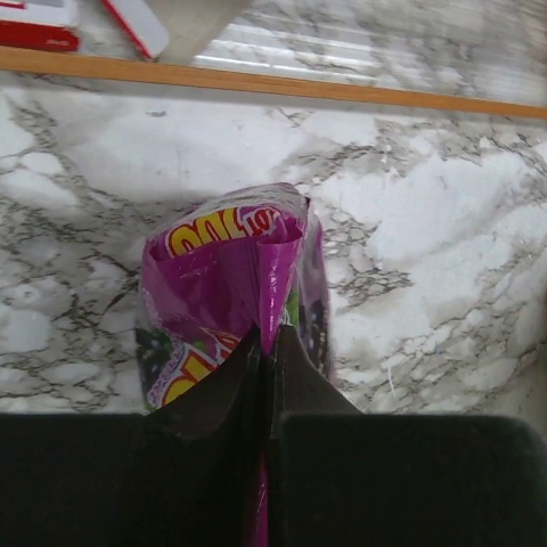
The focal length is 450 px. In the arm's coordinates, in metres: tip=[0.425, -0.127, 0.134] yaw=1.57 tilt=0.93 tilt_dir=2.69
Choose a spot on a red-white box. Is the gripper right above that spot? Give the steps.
Red-white box: at (21, 23)
Spot straight below the gripper: (172, 300)
Offset right in the image ≈ -0.068 m
Offset up in the image ≈ 0.123 m
Image right, in the arm's axes = (cos(yaw), sin(yaw)) = (cos(1.57), sin(1.57)) = (0.001, 1.000)
Image up, in the arm's axes = (-sin(yaw), cos(yaw)) = (-1.000, 0.001)
Move = offset right × image right + offset up × image up = -0.068 × (0.001, 1.000) + 0.123 × (-1.000, 0.001) = (-0.123, -0.068) m
New position = tip + move = (0.425, -0.127) + (-0.123, -0.068) = (0.302, -0.195) m
Distance to move = √((-0.123)² + (-0.068)²) = 0.141 m
Lined up (within 0.02 m)? 0.141 ≥ 0.02, so no
